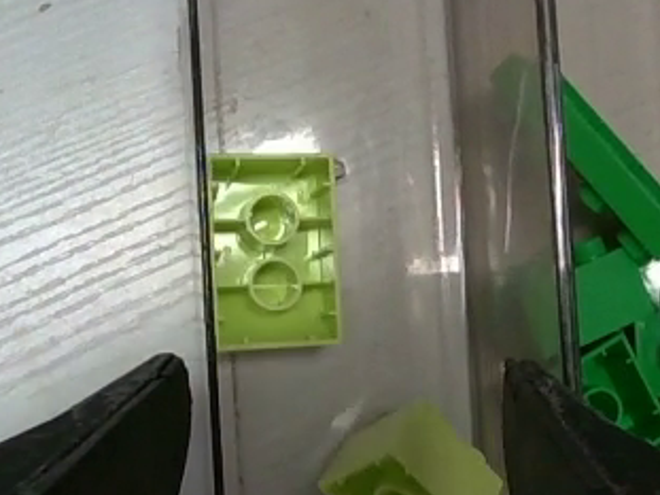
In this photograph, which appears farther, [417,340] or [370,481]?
[417,340]

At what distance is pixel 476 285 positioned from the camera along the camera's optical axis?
23.0 cm

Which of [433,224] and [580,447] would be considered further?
[433,224]

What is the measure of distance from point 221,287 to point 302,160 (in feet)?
0.12

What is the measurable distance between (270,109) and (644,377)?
0.407 feet

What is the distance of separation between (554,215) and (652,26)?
0.11 metres

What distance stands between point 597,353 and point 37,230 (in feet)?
0.49

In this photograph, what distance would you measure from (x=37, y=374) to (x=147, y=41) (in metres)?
0.09

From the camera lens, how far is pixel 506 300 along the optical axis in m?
0.21

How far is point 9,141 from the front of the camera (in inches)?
8.63

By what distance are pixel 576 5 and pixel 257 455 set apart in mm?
163

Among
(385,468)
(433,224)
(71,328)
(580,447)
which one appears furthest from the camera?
(433,224)

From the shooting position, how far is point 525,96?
0.20 m

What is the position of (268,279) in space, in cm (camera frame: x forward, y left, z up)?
(20.6, 1.5, -0.8)

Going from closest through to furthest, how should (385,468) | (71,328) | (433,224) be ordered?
(385,468) < (71,328) < (433,224)

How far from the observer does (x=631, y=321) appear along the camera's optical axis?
0.21 m

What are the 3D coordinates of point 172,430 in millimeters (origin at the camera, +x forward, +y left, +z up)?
(139, 26, -31)

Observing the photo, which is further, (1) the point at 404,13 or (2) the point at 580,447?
(1) the point at 404,13

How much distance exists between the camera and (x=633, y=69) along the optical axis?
10.05 inches

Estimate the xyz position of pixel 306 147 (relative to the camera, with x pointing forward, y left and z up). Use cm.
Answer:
(23.3, 0.6, 2.7)

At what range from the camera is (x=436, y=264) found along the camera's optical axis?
237mm

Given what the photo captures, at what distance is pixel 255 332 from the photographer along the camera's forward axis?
20.5 centimetres

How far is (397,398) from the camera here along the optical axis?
231 millimetres
